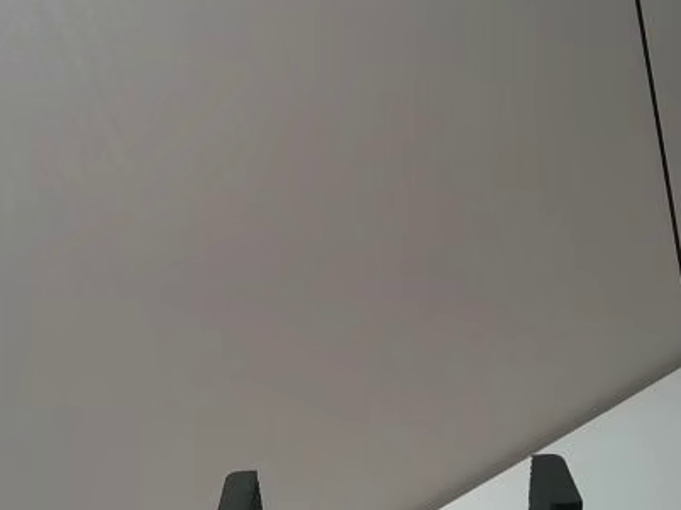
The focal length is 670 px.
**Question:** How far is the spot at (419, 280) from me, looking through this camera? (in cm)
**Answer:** about 43 centimetres

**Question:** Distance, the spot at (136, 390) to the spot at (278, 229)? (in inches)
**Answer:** about 5 inches

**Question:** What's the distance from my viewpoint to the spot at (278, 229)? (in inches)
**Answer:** about 15 inches

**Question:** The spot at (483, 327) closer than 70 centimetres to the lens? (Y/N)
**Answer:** Y

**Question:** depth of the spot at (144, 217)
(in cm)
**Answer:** about 36 centimetres

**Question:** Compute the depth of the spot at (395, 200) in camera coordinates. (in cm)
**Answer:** about 42 centimetres

